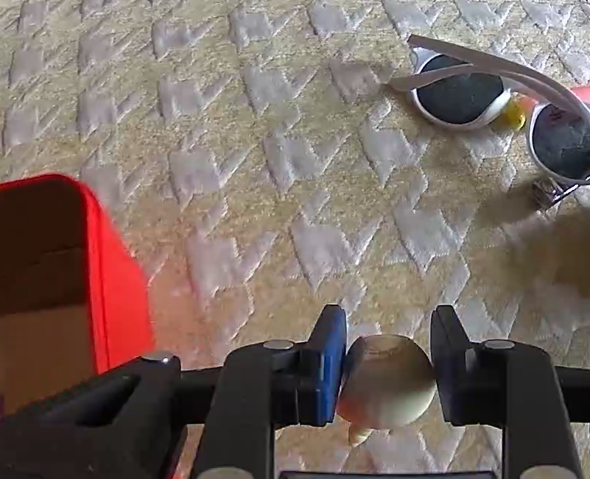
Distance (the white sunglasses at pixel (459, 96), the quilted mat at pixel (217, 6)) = 14 centimetres.
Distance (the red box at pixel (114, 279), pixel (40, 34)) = 19 centimetres.
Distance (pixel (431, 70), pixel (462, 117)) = 3 centimetres.
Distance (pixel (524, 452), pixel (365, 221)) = 17 centimetres.
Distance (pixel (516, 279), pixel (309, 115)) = 12 centimetres.
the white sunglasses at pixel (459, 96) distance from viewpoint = 24 centimetres.
